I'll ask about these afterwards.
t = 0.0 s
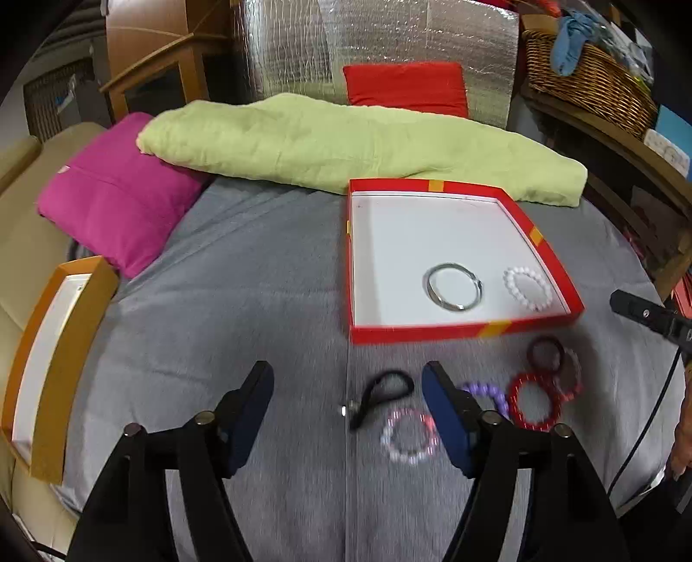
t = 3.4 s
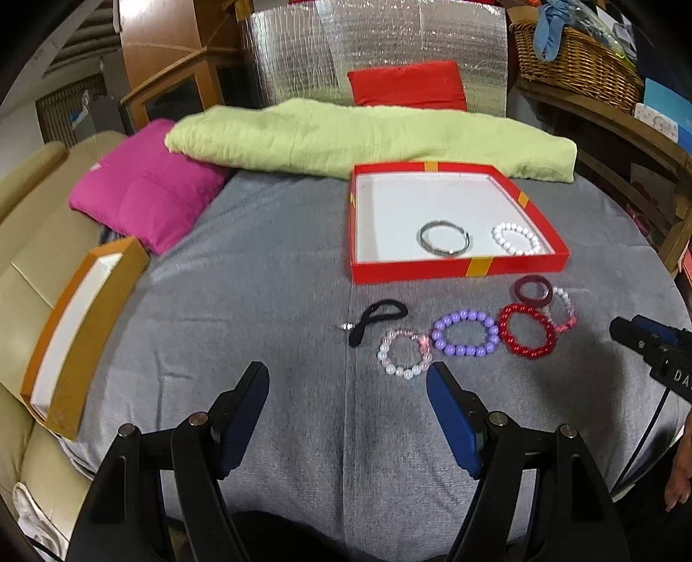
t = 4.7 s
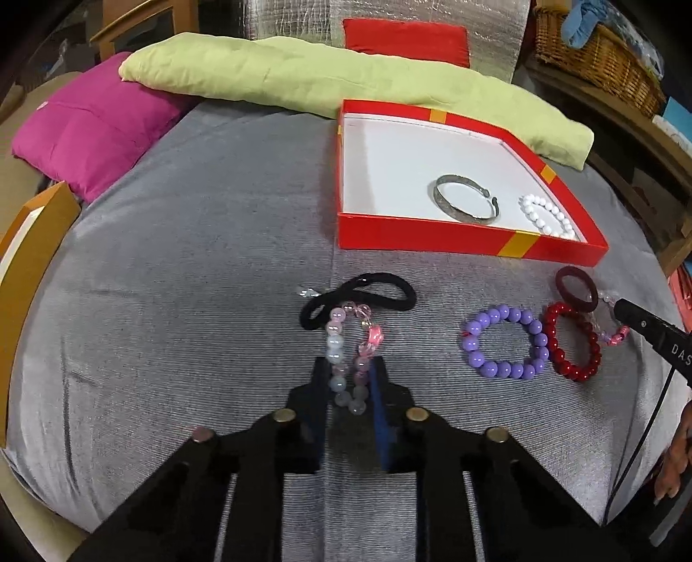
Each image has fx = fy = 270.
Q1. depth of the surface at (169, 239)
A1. 177mm

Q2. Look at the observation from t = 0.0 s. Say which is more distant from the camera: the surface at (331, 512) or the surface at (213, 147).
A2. The surface at (213, 147)

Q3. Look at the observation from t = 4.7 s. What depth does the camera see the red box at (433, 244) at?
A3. 171mm

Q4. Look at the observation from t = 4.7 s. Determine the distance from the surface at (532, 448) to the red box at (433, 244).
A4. 146mm

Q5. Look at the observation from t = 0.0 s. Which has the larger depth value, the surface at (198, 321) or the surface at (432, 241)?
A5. The surface at (432, 241)

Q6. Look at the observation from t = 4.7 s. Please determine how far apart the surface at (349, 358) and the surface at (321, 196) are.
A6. 141mm

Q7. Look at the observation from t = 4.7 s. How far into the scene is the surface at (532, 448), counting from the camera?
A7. 104mm

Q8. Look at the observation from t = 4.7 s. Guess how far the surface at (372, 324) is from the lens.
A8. 144mm

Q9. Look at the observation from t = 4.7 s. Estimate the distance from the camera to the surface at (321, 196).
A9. 211mm

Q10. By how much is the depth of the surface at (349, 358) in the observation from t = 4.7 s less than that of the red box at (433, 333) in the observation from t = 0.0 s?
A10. 91mm

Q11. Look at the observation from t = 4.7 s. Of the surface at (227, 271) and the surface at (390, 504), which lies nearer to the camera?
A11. The surface at (390, 504)

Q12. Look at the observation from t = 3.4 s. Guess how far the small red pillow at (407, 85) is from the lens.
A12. 693mm

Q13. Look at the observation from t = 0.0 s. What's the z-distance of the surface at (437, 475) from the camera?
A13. 161mm

